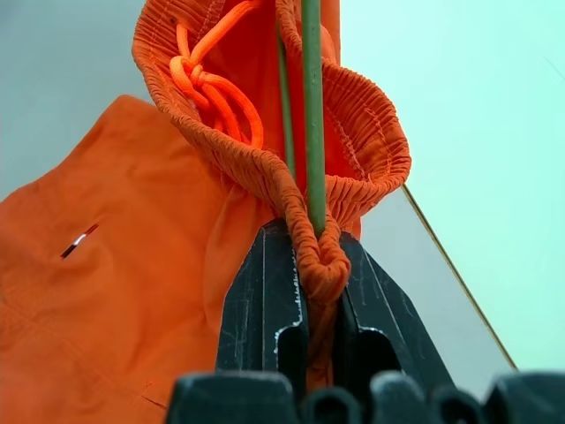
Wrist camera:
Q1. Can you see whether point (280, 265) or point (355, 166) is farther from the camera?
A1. point (355, 166)

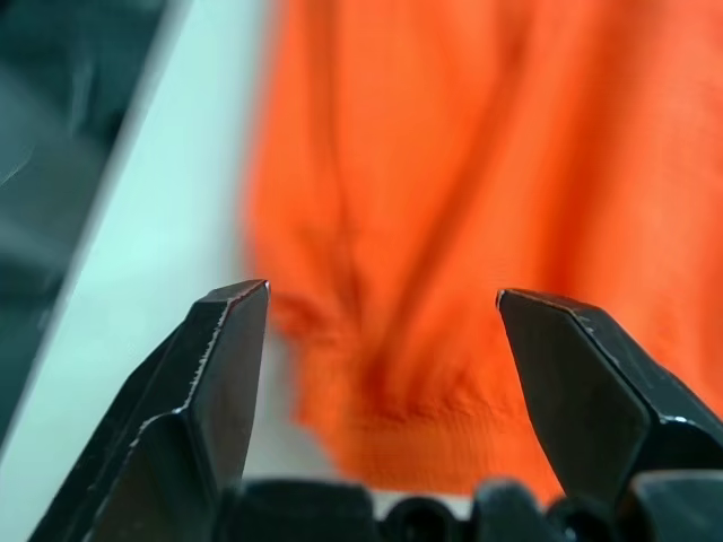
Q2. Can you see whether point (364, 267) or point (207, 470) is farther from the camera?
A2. point (364, 267)

